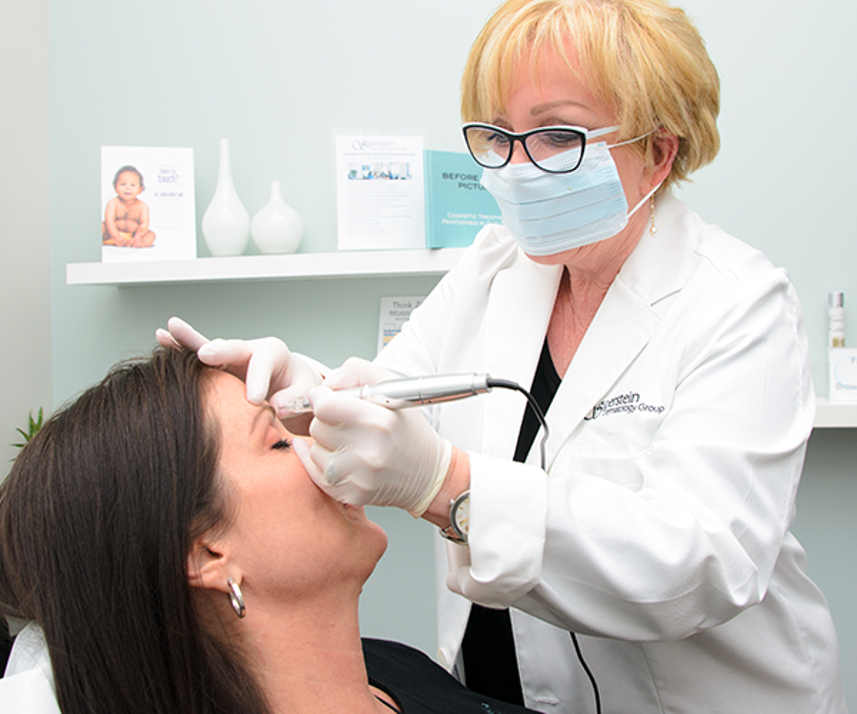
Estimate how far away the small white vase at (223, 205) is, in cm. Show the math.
Endpoints: (225, 139), (225, 256)
Physical size ≈ 34.9 cm
Size in the image = 256 - 139 = 117 px
Focal length ≈ 680 px
Depth = focal length * physical size / size in the image = 680 * 34.9 / 117 = 202.8 cm
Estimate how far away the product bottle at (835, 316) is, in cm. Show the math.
Endpoints: (836, 292), (836, 347)
Physical size ≈ 16.8 cm
Size in the image = 347 - 292 = 55 px
Depth = focal length * physical size / size in the image = 680 * 16.8 / 55 = 207.7 cm
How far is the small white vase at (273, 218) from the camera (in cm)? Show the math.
Endpoints: (275, 181), (275, 254)
Physical size ≈ 22.0 cm
Size in the image = 254 - 181 = 73 px
Depth = focal length * physical size / size in the image = 680 * 22.0 / 73 = 204.9 cm
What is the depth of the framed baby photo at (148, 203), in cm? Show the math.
Endpoints: (148, 146), (148, 260)
Physical size ≈ 33.6 cm
Size in the image = 260 - 146 = 114 px
Depth = focal length * physical size / size in the image = 680 * 33.6 / 114 = 200.4 cm
